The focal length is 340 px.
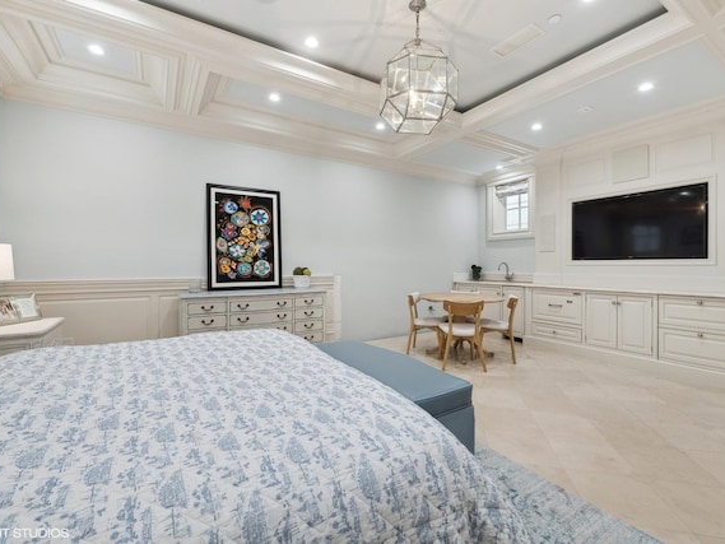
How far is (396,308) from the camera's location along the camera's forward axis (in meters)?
5.21

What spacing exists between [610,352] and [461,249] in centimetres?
269

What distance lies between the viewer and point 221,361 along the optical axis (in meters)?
1.66

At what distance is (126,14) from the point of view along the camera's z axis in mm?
2264

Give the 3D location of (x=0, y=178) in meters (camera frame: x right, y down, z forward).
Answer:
(-3.02, -0.78, 2.94)

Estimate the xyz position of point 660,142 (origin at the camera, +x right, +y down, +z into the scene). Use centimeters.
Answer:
(334, -145, 372)

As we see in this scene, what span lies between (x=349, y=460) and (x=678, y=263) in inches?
175

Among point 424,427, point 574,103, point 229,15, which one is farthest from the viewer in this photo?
point 574,103

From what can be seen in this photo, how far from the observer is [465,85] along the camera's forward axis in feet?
11.0

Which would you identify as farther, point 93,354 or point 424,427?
point 93,354

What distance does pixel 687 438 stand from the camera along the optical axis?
214 cm

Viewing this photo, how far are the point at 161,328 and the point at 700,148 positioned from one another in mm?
5863

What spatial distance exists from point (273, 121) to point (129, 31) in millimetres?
1671

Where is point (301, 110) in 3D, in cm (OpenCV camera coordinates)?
(-66, -176, 374)

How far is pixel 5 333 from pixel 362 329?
3.50 m

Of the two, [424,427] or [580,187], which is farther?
[580,187]

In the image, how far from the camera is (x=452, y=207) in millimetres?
5758

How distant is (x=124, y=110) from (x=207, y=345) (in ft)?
9.18

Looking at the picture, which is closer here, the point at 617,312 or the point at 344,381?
the point at 344,381

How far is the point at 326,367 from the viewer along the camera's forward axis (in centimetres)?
154

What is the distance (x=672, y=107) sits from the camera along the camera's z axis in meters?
3.40

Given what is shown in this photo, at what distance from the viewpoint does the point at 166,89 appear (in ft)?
10.2

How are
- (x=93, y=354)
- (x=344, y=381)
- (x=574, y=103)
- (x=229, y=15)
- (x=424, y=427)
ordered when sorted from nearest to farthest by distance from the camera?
(x=424, y=427) < (x=344, y=381) < (x=93, y=354) < (x=229, y=15) < (x=574, y=103)
